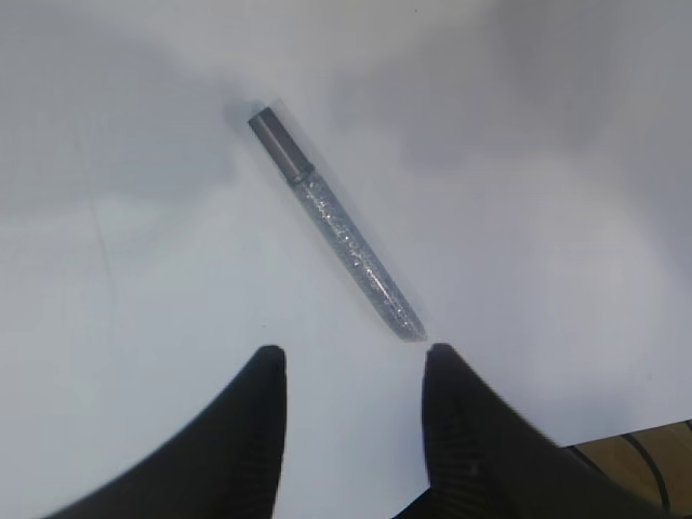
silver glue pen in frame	yes
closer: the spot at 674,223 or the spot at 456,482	spot at 456,482
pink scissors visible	no
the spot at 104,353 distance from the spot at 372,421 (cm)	13
